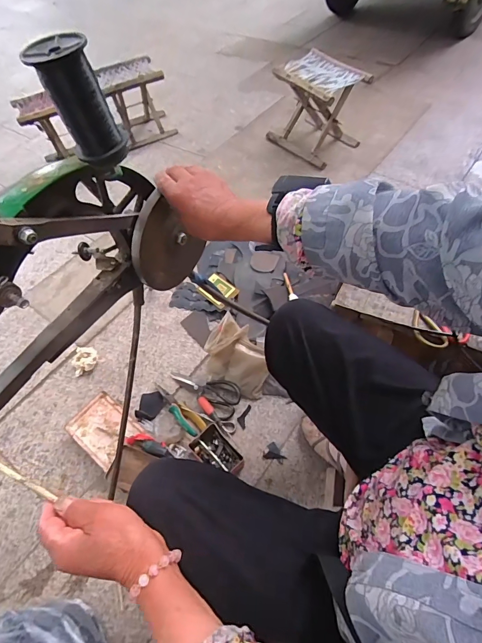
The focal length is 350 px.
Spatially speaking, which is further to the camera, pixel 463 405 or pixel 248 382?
pixel 248 382

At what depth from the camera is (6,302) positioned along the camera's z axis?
1.160 ft

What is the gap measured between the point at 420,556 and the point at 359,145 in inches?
54.54

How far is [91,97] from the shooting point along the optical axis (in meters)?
0.340

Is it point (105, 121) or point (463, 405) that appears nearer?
point (463, 405)

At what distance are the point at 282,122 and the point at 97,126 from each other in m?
1.274

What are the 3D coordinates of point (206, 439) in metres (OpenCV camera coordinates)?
(-0.080, 0.277, 0.816)

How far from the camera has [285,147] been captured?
1.360 meters

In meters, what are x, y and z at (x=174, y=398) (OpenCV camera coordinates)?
(-0.171, 0.201, 0.900)

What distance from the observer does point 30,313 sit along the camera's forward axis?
3.490 ft

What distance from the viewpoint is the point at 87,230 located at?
1.333 feet

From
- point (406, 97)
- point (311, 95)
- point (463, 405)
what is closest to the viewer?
point (463, 405)

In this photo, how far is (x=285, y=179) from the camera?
42.5 cm

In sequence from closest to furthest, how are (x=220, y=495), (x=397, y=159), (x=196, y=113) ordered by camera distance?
1. (x=220, y=495)
2. (x=397, y=159)
3. (x=196, y=113)

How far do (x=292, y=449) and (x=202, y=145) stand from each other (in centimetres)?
122.6

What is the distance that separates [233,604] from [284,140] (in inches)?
56.30

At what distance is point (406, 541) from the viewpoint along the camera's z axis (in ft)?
0.921

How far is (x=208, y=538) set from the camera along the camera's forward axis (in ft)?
1.322

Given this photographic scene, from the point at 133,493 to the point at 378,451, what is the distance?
1.050 feet

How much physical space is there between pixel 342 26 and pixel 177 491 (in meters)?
2.272

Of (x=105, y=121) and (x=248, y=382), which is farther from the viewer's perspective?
(x=248, y=382)

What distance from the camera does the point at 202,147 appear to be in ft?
4.685

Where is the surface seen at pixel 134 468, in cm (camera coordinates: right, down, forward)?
(-23.7, 32.8, 77.1)
